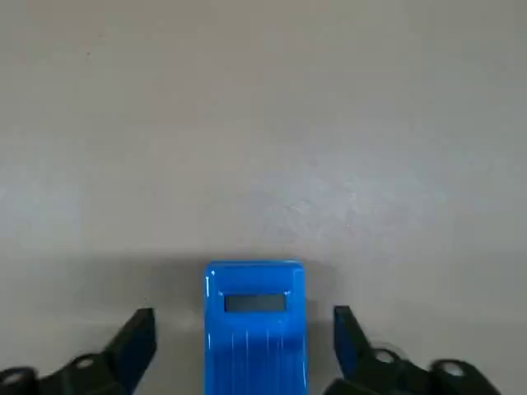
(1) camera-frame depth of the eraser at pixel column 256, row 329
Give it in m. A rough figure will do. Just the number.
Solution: 0.15
